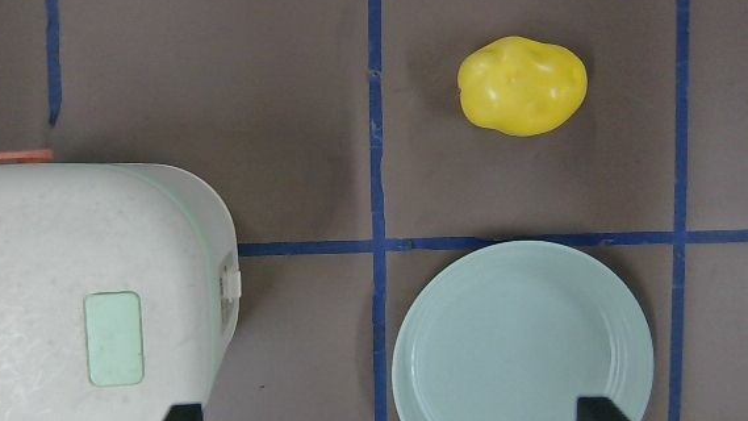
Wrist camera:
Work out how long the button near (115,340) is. 4.5 centimetres
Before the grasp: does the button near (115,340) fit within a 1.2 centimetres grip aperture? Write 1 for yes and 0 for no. 0
